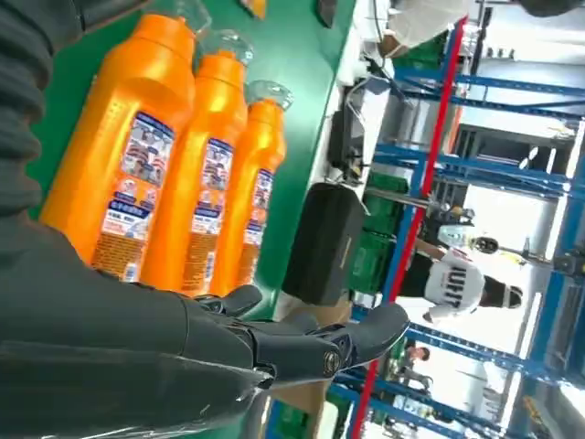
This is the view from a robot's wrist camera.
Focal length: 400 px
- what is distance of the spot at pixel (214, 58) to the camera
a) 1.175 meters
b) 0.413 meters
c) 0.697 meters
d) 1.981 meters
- b) 0.413 meters
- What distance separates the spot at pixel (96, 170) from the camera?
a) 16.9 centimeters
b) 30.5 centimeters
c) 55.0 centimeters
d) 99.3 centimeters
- b) 30.5 centimeters
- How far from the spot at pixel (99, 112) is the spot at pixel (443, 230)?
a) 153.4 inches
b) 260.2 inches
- a) 153.4 inches
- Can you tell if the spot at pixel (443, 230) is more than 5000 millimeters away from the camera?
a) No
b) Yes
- a) No
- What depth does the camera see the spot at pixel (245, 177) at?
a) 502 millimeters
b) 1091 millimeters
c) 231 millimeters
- a) 502 millimeters
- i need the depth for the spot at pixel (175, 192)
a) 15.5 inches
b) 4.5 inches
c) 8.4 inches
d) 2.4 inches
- a) 15.5 inches
